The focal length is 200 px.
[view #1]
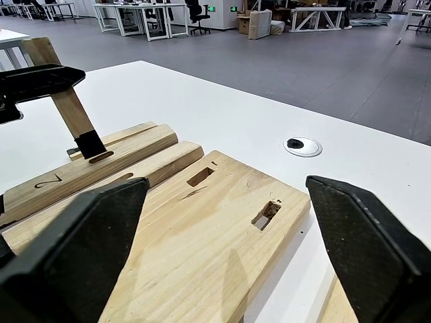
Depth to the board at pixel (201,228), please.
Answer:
approximately 0.182m
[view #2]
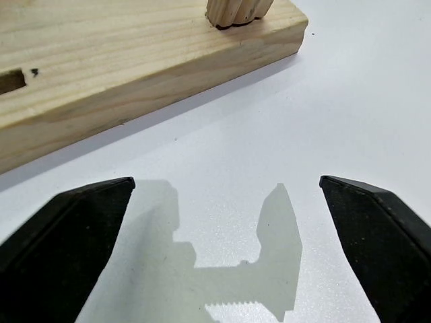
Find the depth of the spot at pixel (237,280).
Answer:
approximately 0.104m
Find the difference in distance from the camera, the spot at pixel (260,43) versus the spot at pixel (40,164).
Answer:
approximately 0.031m
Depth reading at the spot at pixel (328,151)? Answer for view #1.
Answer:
approximately 0.311m
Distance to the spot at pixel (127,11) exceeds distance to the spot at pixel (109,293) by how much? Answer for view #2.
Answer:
approximately 0.034m
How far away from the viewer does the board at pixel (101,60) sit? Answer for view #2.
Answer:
approximately 0.113m
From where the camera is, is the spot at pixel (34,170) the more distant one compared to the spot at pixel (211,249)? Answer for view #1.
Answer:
yes
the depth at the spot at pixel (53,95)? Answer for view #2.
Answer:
approximately 0.101m
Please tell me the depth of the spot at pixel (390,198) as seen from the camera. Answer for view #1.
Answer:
approximately 0.237m
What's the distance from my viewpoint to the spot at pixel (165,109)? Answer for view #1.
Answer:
approximately 0.441m
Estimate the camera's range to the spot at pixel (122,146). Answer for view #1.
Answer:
approximately 0.293m
